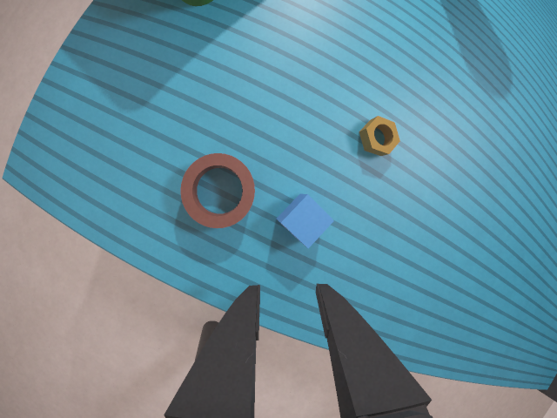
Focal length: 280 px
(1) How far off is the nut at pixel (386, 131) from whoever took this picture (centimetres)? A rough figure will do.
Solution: That's 20 cm.
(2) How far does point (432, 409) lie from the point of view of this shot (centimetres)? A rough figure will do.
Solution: That's 129 cm.
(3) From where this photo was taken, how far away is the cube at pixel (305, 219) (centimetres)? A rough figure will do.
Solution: About 18 cm from the camera.
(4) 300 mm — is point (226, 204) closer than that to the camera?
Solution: yes
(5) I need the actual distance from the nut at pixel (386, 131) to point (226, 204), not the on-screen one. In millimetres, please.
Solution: 132 mm
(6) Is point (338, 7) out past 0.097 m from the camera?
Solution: yes
